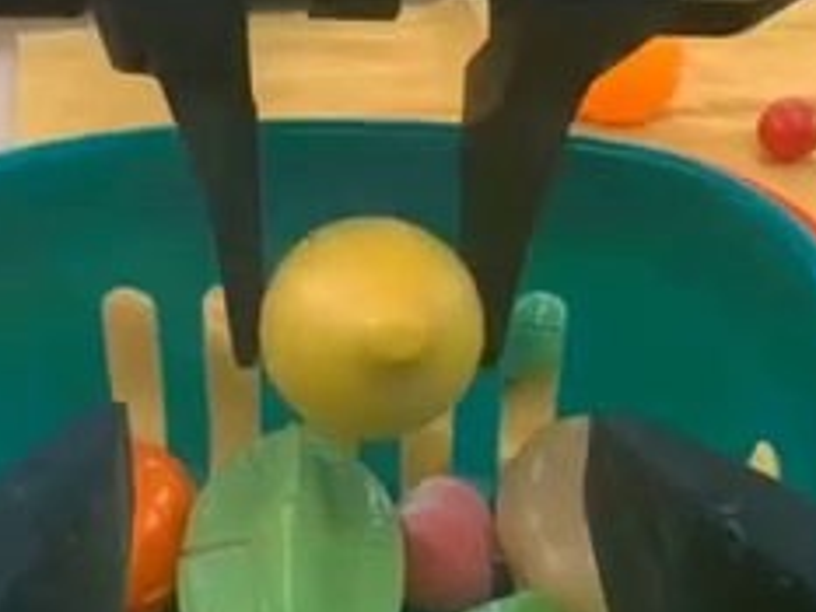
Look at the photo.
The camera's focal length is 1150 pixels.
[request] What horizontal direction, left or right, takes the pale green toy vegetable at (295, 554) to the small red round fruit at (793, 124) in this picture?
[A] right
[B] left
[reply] [A] right
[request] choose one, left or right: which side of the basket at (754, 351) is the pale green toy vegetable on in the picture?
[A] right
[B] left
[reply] [B] left
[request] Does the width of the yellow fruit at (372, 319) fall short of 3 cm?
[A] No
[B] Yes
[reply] [A] No
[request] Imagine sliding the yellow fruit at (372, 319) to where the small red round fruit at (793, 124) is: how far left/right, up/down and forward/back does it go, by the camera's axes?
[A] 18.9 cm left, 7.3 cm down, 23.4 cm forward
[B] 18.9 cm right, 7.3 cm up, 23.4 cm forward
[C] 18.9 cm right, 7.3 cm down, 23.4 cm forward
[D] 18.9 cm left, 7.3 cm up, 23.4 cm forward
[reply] [B] 18.9 cm right, 7.3 cm up, 23.4 cm forward
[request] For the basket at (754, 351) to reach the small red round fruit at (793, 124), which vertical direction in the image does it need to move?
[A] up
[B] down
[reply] [A] up
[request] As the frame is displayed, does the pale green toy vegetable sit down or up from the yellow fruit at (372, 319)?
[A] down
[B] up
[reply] [A] down
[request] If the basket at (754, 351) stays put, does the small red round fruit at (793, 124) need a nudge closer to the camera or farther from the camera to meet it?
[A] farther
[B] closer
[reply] [B] closer
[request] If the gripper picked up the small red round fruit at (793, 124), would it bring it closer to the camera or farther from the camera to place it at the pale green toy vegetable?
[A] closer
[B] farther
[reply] [A] closer
